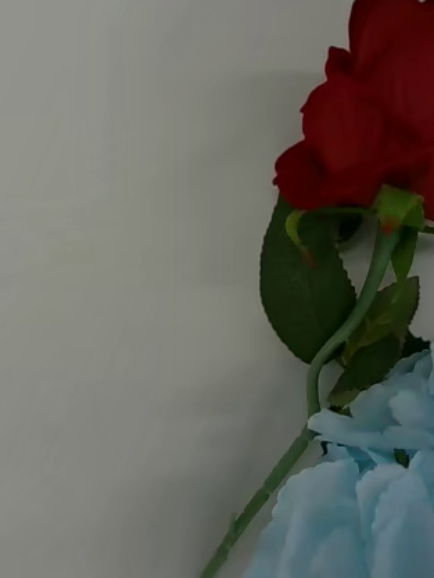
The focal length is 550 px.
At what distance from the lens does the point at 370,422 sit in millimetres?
188

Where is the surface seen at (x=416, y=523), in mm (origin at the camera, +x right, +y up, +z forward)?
(55, -65, 149)

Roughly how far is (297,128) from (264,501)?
15.6 cm

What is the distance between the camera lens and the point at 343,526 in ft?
0.521

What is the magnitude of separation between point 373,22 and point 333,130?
0.035 m

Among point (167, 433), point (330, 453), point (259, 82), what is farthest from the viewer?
point (167, 433)

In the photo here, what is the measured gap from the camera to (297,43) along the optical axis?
0.669ft

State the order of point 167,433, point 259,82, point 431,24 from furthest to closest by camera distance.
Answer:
point 167,433 > point 259,82 > point 431,24

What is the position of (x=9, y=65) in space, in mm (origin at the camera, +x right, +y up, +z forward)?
(-76, 82, 198)

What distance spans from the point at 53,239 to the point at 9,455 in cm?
9.4

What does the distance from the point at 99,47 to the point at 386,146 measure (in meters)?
0.114

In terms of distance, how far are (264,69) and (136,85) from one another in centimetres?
4.8

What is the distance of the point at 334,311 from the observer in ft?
0.640

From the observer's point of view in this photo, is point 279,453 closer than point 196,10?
No

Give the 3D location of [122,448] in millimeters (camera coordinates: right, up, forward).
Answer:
(-40, -68, 229)

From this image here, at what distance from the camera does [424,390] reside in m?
0.193

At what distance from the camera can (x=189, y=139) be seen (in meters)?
0.208

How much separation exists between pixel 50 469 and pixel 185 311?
0.292 ft

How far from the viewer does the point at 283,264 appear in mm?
203

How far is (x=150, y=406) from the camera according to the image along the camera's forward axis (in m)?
0.227

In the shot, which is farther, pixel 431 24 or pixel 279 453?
pixel 279 453

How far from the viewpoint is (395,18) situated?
0.155 m

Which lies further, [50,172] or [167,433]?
[167,433]
